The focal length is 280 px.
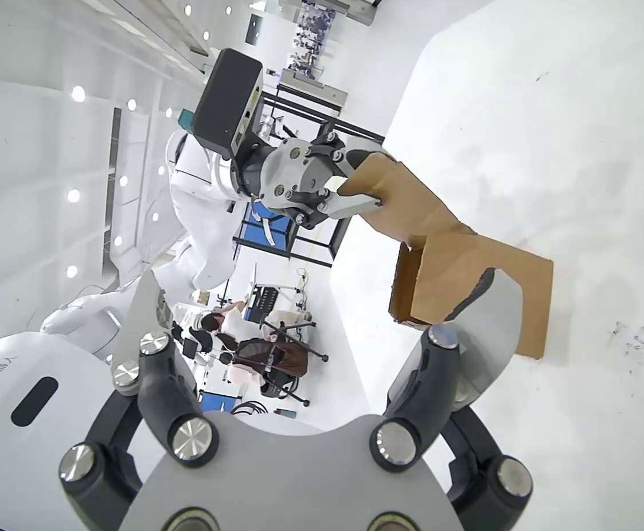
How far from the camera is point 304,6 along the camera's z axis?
158.09 inches

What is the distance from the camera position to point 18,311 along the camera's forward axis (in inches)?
112.32

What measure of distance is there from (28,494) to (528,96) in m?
0.67

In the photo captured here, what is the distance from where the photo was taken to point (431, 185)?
0.44 meters

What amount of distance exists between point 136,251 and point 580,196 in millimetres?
5558

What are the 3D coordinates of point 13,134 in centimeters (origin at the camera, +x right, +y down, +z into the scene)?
(-307.6, -129.9, 231.8)

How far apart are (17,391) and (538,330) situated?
1.785 feet

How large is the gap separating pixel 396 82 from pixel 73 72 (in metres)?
3.54

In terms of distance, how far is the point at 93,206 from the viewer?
3.50 meters

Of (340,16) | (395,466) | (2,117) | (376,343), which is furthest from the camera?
(340,16)

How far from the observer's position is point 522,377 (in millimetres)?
236

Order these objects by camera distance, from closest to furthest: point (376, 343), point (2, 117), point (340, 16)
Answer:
point (376, 343) < point (2, 117) < point (340, 16)

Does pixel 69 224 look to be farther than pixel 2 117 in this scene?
Yes

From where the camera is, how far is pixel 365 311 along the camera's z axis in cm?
56.7

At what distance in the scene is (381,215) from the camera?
0.822 ft

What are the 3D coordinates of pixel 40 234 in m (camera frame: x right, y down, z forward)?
(-3.319, -0.350, 2.892)

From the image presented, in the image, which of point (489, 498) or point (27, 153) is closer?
point (489, 498)

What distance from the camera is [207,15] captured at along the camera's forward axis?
13.694 feet

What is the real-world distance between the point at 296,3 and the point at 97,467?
19.574ft

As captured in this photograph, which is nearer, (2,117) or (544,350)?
(544,350)

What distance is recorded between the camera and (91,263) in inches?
146.60

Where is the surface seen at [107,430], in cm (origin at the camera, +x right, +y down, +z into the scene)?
(-5.8, 4.5, 7.0)

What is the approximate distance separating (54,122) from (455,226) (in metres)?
4.23
